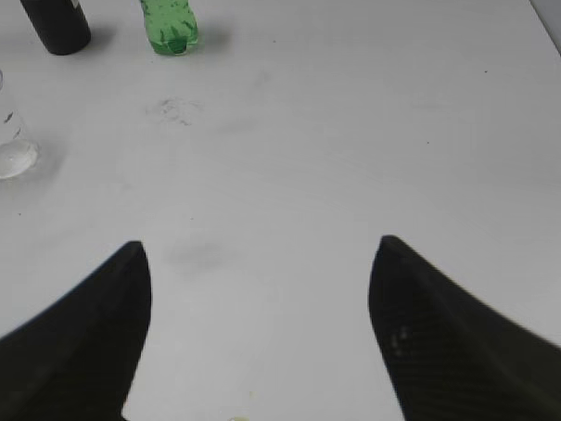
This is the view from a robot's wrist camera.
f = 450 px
Along where the gripper points, the separation between its tips and the cup at (1,147) is 30.0 cm.
The lateral move that lines the hand up with the cup at (1,147) is 23.2 cm left.
